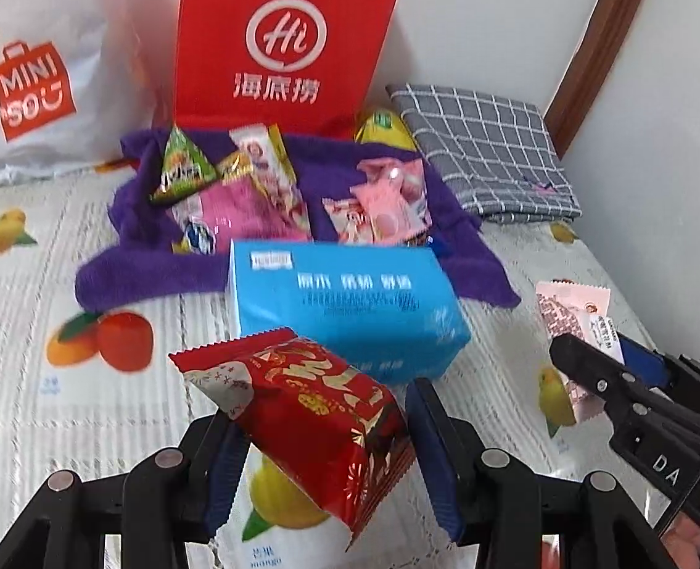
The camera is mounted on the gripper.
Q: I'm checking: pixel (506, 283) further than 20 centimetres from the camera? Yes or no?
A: Yes.
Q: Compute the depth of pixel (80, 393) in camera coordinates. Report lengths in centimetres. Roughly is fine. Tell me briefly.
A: In camera coordinates, pixel (80, 393) has a depth of 19 centimetres.
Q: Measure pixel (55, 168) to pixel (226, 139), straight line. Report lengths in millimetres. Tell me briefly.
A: The real-world distance between pixel (55, 168) and pixel (226, 139) is approximately 204 millimetres.
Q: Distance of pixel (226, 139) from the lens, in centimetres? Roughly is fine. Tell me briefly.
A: Looking through the camera, pixel (226, 139) is about 39 centimetres away.
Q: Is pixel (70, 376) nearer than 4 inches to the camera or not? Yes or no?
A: No.
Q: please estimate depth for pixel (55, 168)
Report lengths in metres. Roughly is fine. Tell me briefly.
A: In camera coordinates, pixel (55, 168) has a depth of 0.31 metres.
